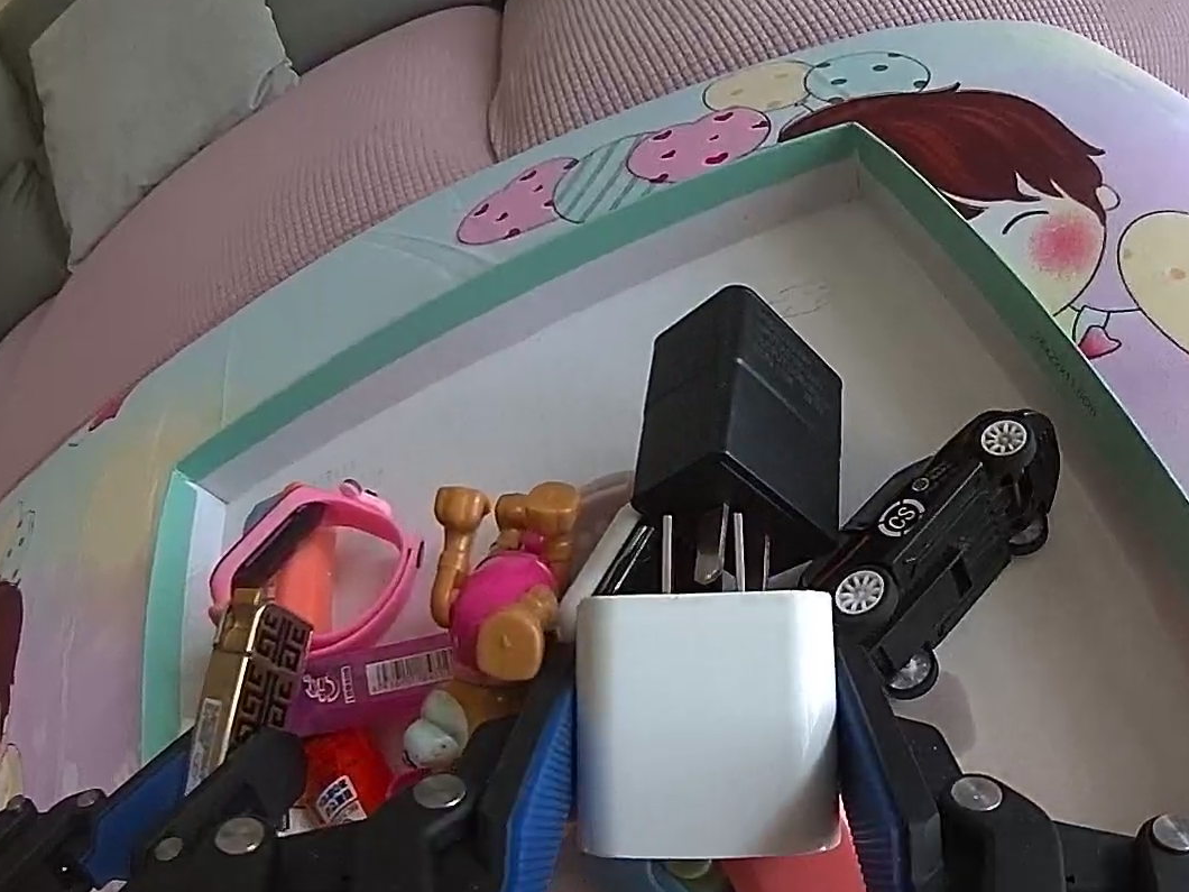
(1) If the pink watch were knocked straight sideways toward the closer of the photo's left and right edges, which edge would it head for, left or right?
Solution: Left.
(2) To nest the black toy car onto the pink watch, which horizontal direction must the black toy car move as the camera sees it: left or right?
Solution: Left.
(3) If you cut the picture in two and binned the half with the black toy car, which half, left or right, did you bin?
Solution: Right.
